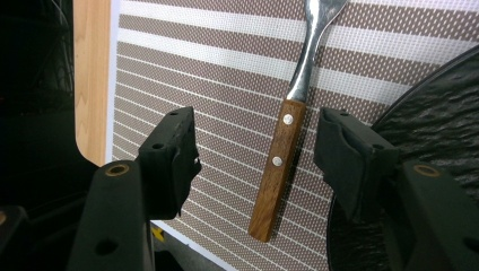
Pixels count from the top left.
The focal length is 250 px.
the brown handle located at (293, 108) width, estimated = 14 millimeters
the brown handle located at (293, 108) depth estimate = 140 millimeters
